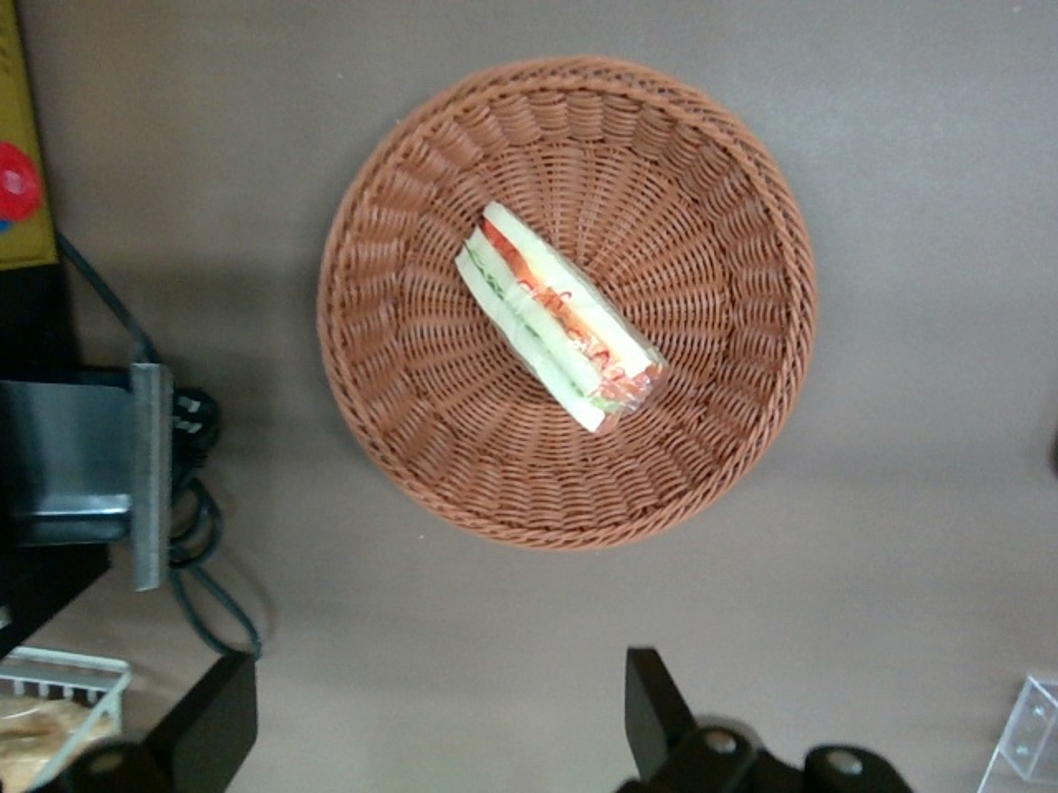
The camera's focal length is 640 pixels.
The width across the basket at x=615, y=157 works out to 29 centimeters.
